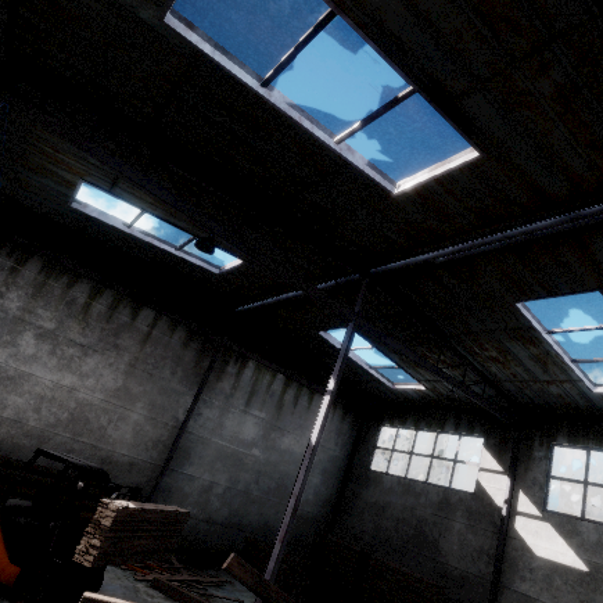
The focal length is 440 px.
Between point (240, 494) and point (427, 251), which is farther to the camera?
point (240, 494)

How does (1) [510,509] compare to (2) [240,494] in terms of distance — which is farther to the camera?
(2) [240,494]

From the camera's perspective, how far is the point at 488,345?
12.0 meters

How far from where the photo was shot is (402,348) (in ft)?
38.3

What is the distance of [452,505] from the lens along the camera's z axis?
15002mm

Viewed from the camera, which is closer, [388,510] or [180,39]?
[180,39]

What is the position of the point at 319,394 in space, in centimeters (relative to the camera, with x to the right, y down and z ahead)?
(92, 419, 1981)

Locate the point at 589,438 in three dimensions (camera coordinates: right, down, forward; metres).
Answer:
(8.72, 4.16, 12.37)

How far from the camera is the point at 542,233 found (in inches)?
294

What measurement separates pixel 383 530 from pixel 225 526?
6.01 meters

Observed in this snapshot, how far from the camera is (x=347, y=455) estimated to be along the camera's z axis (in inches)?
794

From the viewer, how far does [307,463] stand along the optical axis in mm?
9595

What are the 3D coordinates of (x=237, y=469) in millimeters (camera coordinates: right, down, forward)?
(-2334, 6472, 17334)

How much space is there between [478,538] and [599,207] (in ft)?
38.0

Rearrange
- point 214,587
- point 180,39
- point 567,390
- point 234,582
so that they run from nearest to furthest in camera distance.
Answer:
1. point 180,39
2. point 567,390
3. point 214,587
4. point 234,582

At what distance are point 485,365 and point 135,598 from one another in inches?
425

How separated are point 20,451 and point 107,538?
7796 millimetres

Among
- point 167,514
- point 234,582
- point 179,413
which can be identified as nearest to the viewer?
point 167,514

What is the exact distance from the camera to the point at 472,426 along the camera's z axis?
15913 mm

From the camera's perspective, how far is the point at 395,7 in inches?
194

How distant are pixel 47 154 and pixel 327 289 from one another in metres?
7.27

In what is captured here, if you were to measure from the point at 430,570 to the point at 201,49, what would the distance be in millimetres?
16080

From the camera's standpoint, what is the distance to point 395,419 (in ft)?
63.2
